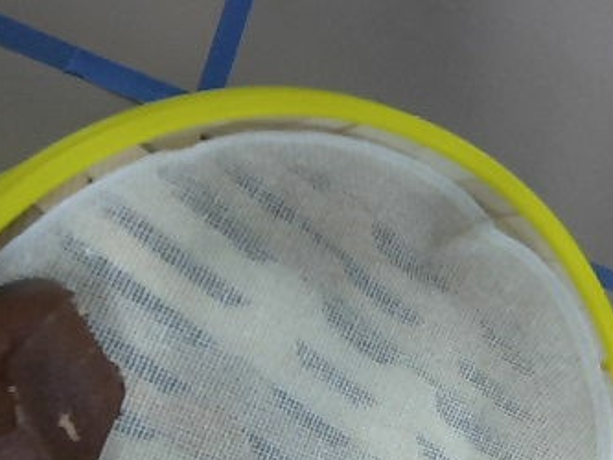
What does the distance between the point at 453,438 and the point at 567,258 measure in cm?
6.5

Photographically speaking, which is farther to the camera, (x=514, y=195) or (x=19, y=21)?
(x=19, y=21)

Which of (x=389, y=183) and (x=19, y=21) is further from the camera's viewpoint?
(x=19, y=21)

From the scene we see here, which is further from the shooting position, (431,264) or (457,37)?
(457,37)

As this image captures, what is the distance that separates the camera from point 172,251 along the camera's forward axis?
21.5 cm

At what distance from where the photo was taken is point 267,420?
0.752 ft

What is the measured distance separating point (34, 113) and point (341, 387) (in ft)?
0.461

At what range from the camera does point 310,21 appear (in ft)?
1.112

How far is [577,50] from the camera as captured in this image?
40.3cm

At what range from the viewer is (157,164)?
205mm

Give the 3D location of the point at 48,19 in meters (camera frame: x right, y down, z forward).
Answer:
(-0.087, -0.071, 0.293)

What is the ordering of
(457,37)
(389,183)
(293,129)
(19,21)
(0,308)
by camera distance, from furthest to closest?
(457,37) > (19,21) > (389,183) > (293,129) > (0,308)

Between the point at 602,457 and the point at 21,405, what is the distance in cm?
17.1

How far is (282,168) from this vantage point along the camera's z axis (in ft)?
0.738

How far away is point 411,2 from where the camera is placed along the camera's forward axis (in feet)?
1.186

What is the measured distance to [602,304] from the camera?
24.1 cm

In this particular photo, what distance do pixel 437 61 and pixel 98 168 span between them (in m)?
0.208

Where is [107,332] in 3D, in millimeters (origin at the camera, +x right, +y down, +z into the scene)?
(-49, 25, 207)

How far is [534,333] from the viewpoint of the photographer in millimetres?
256

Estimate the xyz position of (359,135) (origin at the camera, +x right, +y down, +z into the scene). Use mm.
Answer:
(13, -24, 218)

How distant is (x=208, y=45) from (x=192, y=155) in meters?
0.121

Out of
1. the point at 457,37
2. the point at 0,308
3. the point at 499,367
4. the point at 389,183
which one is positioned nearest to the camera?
the point at 0,308

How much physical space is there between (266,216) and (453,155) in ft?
0.169
